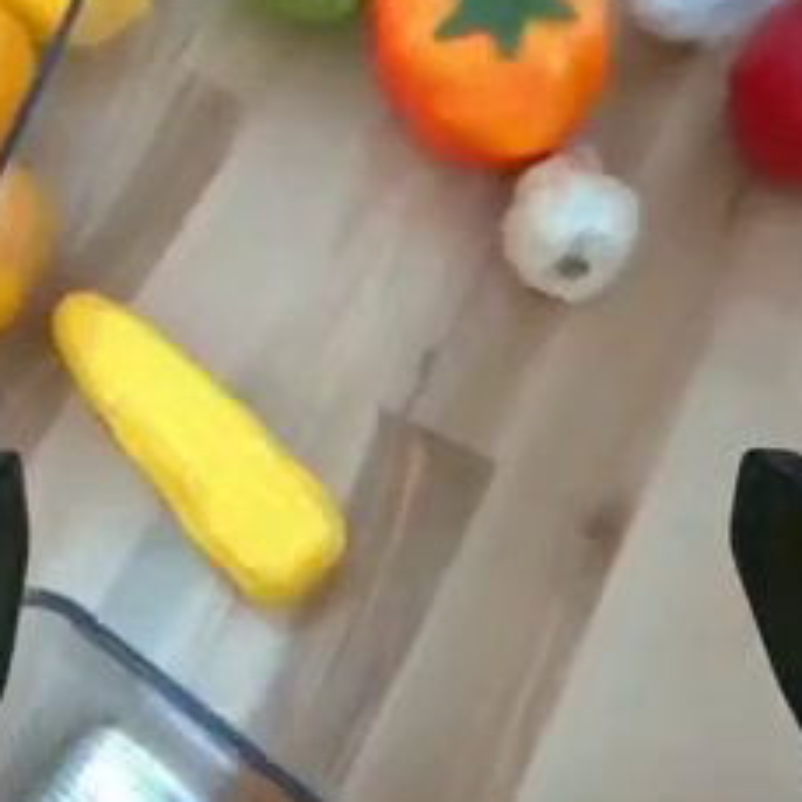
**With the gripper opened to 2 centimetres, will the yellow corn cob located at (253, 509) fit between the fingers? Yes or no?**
no

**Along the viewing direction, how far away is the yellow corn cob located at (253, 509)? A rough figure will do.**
32 centimetres

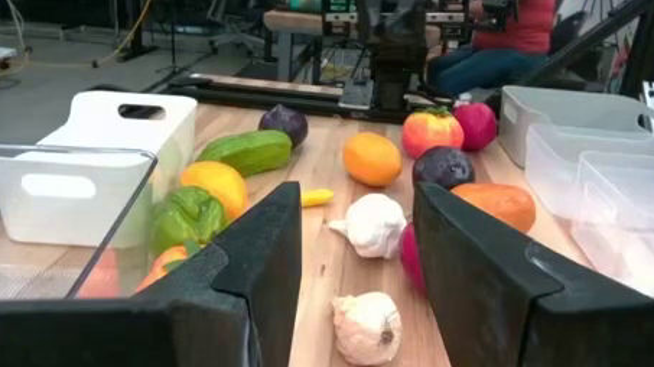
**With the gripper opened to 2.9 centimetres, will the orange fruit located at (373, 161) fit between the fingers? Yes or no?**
no

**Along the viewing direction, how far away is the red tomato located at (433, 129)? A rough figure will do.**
59 centimetres

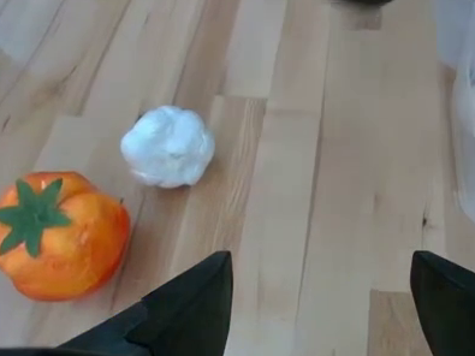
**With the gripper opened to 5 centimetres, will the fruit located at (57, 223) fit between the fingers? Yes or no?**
no

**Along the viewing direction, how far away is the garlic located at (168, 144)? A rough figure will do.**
25 centimetres

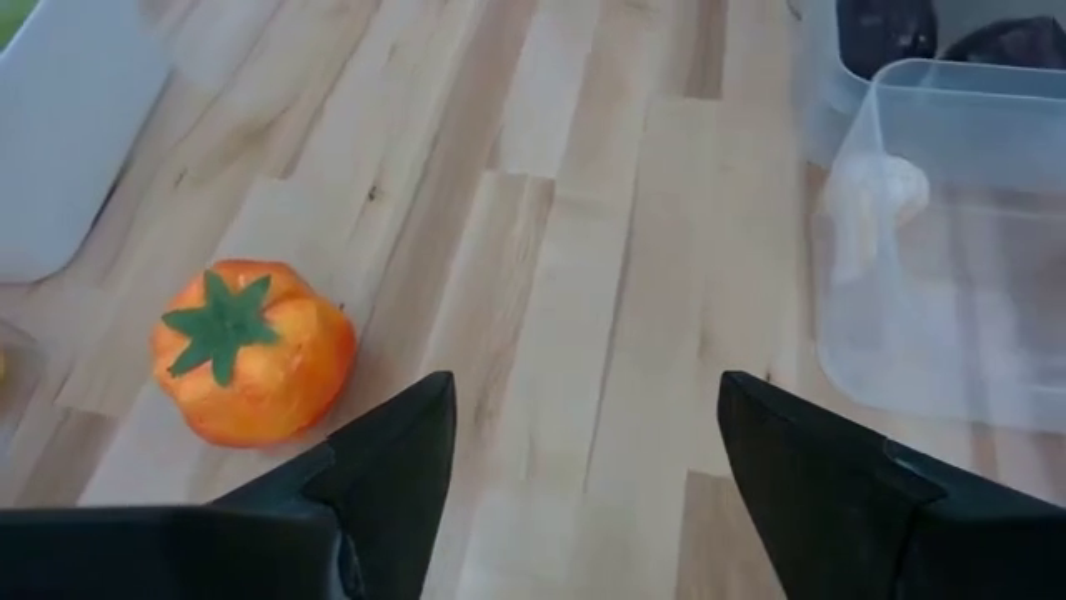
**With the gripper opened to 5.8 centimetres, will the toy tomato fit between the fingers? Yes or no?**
no

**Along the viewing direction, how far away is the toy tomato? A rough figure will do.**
21 centimetres

